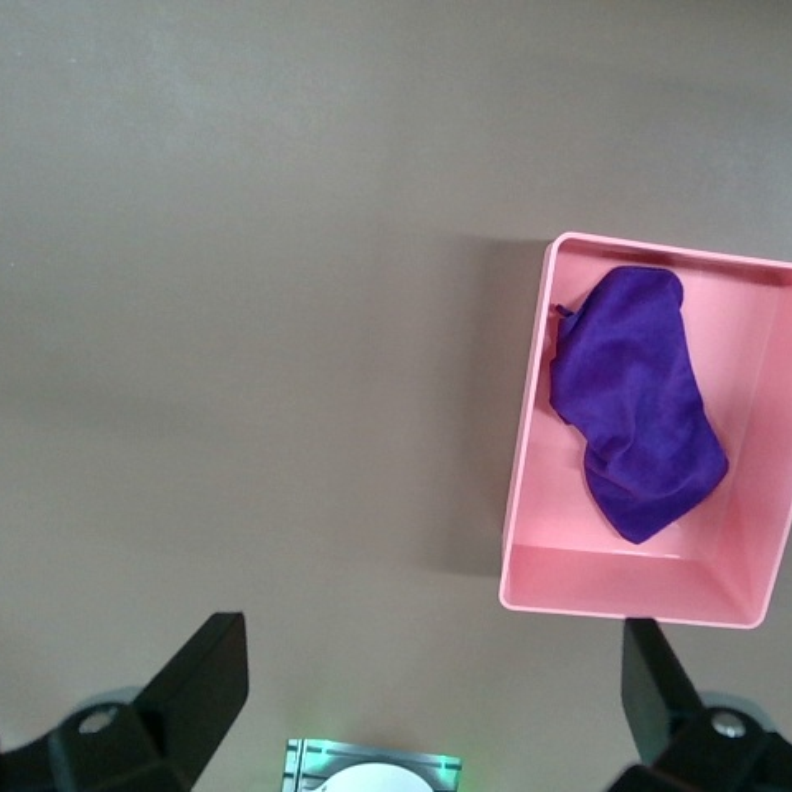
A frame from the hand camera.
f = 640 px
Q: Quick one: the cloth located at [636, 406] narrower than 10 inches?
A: Yes
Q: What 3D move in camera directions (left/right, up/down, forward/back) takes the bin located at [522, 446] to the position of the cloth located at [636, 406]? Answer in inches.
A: Right: 4.2 inches, then up: 1.3 inches, then forward: 1.9 inches
